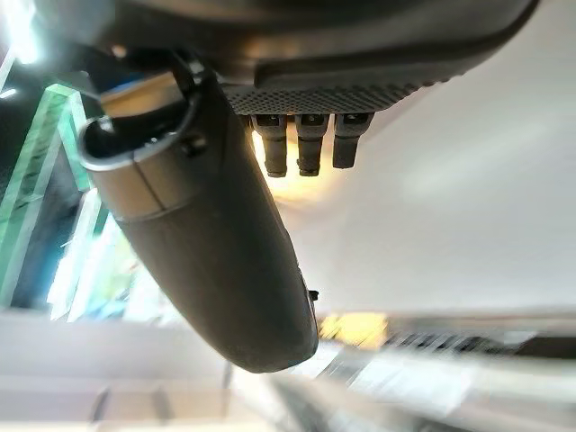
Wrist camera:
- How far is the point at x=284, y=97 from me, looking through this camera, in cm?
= 7.2
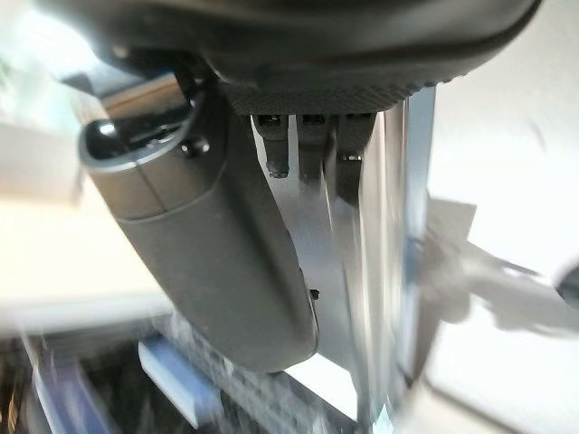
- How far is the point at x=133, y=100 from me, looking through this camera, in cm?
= 4.8
